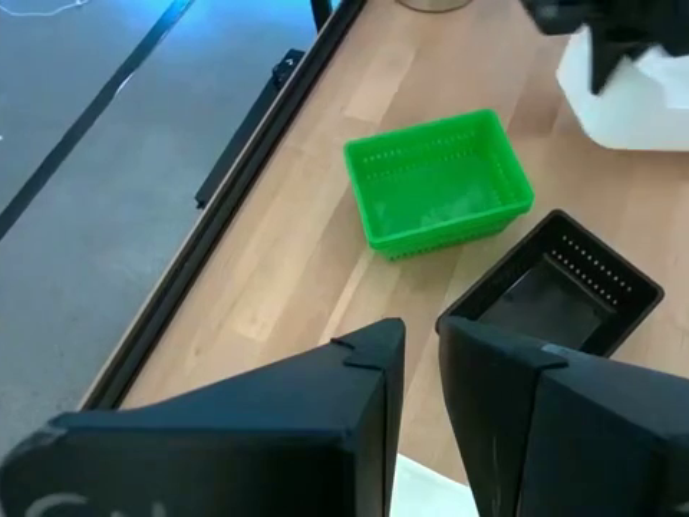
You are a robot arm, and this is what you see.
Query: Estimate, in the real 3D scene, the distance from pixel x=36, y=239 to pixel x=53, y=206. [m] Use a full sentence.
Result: From pixel x=36, y=239 to pixel x=53, y=206 it is 0.121 m.
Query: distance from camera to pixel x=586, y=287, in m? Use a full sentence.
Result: The distance from the camera to pixel x=586, y=287 is 0.416 m.
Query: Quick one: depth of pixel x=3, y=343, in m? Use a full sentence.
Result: Seen from the camera, pixel x=3, y=343 lies at a depth of 1.363 m.
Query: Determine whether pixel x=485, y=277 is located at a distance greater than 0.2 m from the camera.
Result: yes
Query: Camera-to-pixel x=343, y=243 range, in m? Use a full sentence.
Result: From where the picture was taken, pixel x=343, y=243 is about 0.478 m away.
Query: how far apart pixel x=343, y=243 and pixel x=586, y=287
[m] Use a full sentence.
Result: The vector from pixel x=343, y=243 to pixel x=586, y=287 has a length of 0.238 m.
